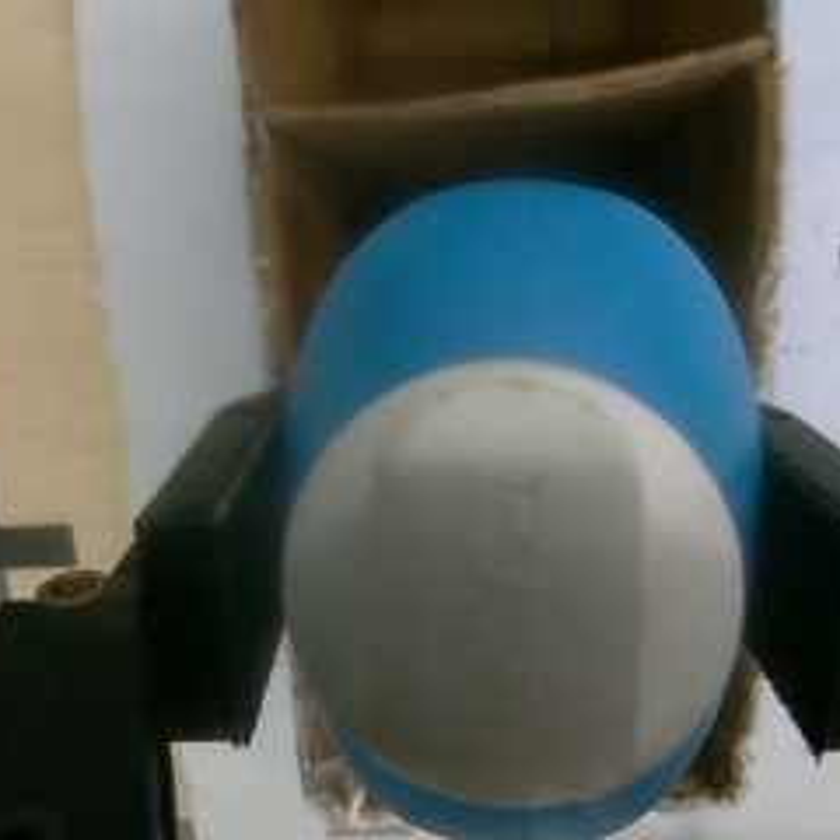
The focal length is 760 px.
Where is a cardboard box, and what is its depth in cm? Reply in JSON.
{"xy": [414, 124], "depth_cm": 14.9}
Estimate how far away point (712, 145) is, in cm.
15.6
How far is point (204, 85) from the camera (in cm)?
30.9
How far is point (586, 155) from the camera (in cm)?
19.4
